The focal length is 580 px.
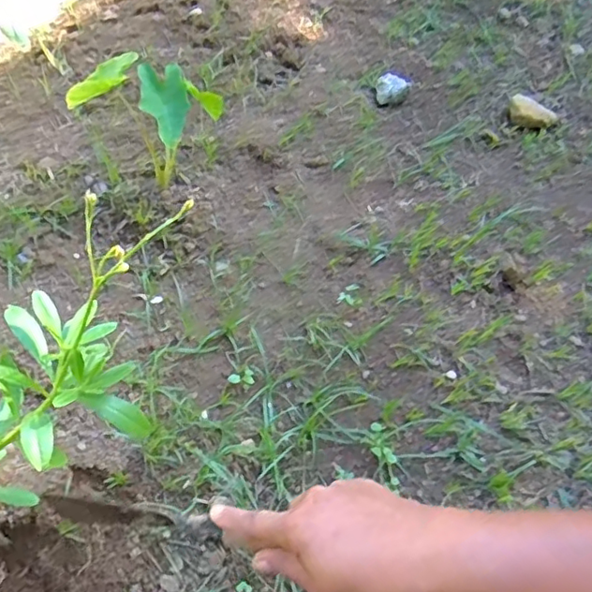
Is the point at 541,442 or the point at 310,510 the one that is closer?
the point at 310,510

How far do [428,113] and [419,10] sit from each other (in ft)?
1.01

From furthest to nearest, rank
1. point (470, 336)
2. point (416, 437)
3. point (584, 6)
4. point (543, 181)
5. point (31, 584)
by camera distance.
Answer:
point (584, 6) > point (543, 181) > point (470, 336) > point (416, 437) > point (31, 584)

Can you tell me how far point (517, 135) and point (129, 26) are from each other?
64.6 centimetres

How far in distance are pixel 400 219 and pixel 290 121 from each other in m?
0.24

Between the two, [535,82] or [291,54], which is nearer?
[291,54]

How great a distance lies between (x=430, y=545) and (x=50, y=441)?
232mm

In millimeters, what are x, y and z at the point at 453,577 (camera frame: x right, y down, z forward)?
(86, 153, 325)

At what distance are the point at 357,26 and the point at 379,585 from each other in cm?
99.4

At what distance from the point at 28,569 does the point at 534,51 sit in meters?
1.19

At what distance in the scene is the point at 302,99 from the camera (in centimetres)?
93.3

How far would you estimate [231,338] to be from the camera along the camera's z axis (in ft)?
2.17

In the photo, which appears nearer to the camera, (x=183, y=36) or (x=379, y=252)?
(x=379, y=252)

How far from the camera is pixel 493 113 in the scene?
98.6 centimetres

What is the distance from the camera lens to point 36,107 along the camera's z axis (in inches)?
31.36

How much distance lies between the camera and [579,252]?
830mm

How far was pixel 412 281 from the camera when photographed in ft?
2.41

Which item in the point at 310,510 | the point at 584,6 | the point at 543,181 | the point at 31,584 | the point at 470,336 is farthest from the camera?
the point at 584,6

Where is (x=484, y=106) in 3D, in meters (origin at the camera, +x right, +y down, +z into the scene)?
(0.319, -0.321, 0.999)

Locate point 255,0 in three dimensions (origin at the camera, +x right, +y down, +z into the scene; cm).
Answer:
(-7.3, -52.9, 103.6)

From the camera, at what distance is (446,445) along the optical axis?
62.0 centimetres

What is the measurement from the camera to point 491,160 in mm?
922

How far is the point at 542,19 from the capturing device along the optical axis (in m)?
1.20
